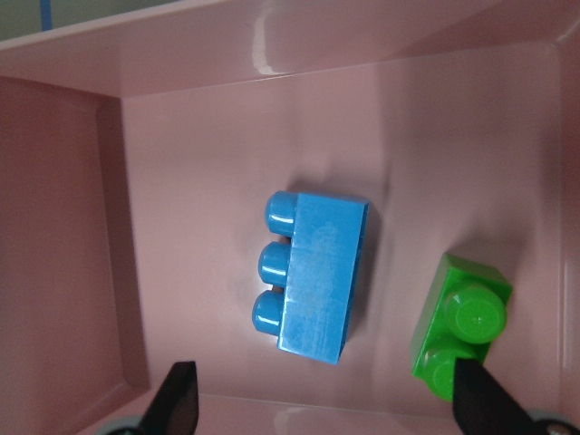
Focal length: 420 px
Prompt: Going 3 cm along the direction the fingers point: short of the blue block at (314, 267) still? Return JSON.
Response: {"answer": true}

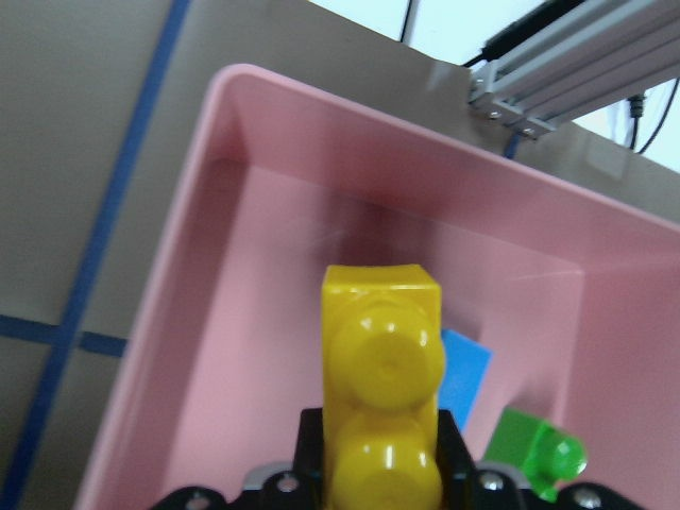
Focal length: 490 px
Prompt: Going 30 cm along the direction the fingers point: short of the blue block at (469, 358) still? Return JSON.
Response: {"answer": false}

